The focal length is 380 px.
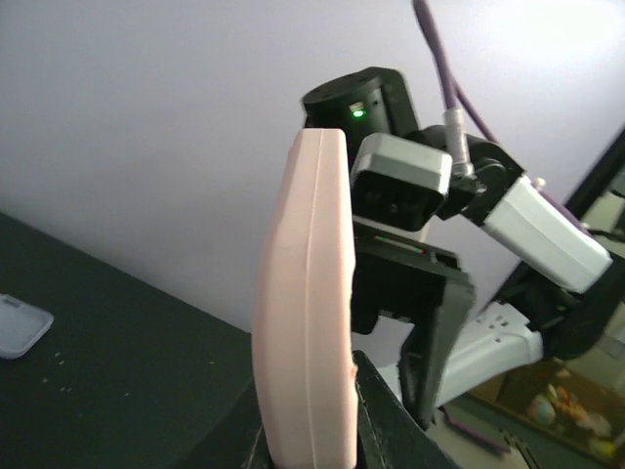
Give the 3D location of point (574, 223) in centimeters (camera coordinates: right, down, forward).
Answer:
(25.8, -1.4, 37.5)

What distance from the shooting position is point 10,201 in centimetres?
68.4

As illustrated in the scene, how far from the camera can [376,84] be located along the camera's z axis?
0.816 ft

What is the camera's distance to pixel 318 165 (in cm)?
8.2

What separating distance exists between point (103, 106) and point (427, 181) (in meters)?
0.642

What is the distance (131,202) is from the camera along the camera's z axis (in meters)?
0.684

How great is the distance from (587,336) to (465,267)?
29.9 cm

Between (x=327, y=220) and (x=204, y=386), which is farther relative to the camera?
(x=204, y=386)

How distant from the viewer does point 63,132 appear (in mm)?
648

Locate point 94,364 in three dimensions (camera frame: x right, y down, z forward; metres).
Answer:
(-0.267, 0.155, 0.463)

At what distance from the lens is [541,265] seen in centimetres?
36.5

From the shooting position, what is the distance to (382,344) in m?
0.756

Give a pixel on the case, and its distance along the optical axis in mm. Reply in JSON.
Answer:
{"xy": [308, 294], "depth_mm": 59}

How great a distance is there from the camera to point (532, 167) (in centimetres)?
63.3

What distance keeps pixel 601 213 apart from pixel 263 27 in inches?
27.07

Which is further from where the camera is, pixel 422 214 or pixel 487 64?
pixel 487 64

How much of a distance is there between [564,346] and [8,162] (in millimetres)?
878

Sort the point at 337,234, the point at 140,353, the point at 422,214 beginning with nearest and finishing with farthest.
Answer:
1. the point at 337,234
2. the point at 422,214
3. the point at 140,353
